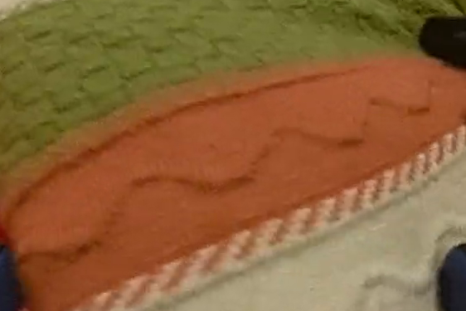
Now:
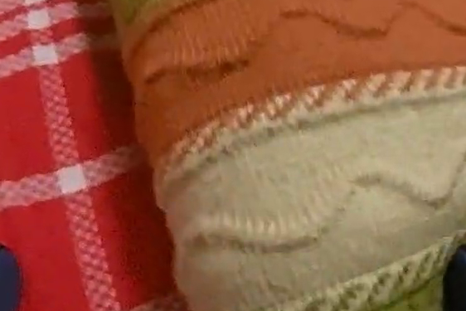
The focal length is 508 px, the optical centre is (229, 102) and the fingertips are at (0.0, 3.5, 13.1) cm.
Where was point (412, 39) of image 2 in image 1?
[286, 175]
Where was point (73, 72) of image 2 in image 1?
out of view
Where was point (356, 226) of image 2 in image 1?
out of view
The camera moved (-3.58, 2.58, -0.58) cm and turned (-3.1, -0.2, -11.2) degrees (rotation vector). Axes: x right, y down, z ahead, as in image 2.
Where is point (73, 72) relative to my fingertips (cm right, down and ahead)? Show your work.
Match in image 1: out of view, so can't triangulate
Estimated depth: about 14.2 cm
Right of the camera: about -4.5 cm
Down from the camera: about -0.9 cm
From the fingertips = (right, down, depth) - fingertips = (-4.5, -0.9, 14.2) - (0.0, 3.5, 13.1) = (-4.5, -4.4, 1.1) cm
Between the fingers? no
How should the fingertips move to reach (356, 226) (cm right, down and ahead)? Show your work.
Match in image 1: out of view, so can't triangulate
Estimated depth: about 8.9 cm
Right of the camera = (x - centre x) * depth / focal length = (356 - 229) * 8.9 / 508 = 2.2 cm
Down from the camera = (y - centre y) * depth / focal length = (226 - 102) * 8.9 / 508 = 2.2 cm
From the fingertips = (right, down, depth) - fingertips = (2.2, 2.2, 8.9) - (0.0, 3.5, 13.1) = (2.2, -1.3, -4.2) cm
Between the fingers? no
